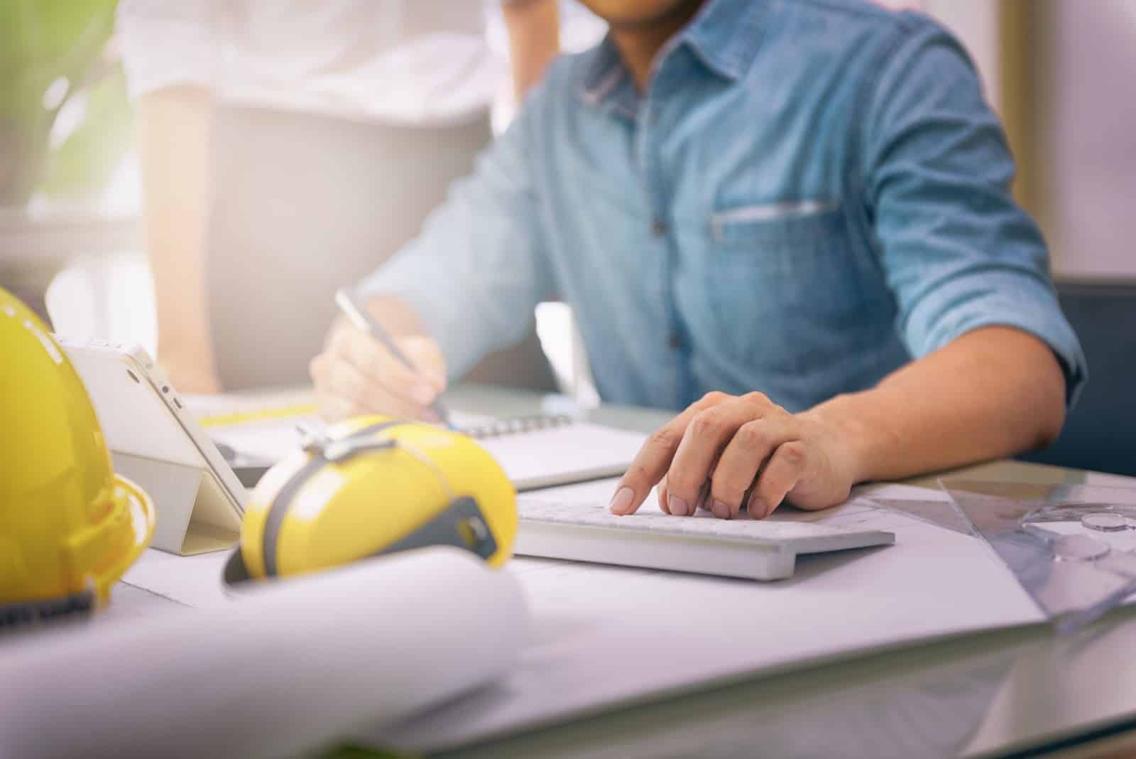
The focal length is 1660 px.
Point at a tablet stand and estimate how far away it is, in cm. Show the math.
Pixel: (183, 504)
Endpoints: (115, 453), (231, 546)
Span in pixels = sqrt((231 - 115)**2 + (546 - 453)**2) = 149 px
True span ~ 9.5 cm
Distance from the camera = focal length * true span / span in pixels = 1660 * 9.5 / 149 = 105.8 cm
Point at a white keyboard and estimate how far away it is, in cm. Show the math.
Pixel: (689, 539)
Endpoints: (518, 532), (889, 542)
Span in pixels = sqrt((889 - 518)**2 + (542 - 532)**2) = 371 px
True span ~ 21.8 cm
Distance from the camera = focal length * true span / span in pixels = 1660 * 21.8 / 371 = 97.5 cm
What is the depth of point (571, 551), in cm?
100.3
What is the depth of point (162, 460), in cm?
106.0
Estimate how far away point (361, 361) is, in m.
1.489
